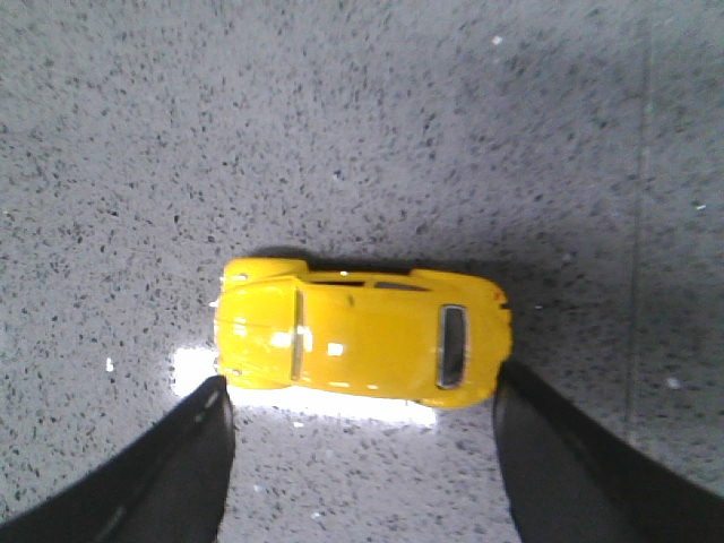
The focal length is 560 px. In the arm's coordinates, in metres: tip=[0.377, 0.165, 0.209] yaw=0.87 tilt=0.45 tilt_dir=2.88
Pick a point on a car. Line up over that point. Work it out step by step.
Car: at (423, 336)
Where the gripper would land: (408, 369)
Error right in the image ~ 0.004 m
Error up in the image ~ 0.010 m
Image right, in the arm's axes = (cos(yaw), sin(yaw)) = (cos(0.87), sin(0.87)) = (0.645, 0.764)
Image up, in the arm's axes = (-sin(yaw), cos(yaw)) = (-0.764, 0.645)
Move = error right * image right + error up * image up = 0.004 * (0.645, 0.764) + 0.010 * (-0.764, 0.645) = (-0.005, 0.010) m
Goal = tip + move = (0.377, 0.165) + (-0.005, 0.010) = (0.372, 0.175) m
Distance to move = sqrt((-0.005)**2 + 0.010**2) = 0.011 m
Lined up before the move (within 0.02 m)? 0.011 < 0.02, so yes
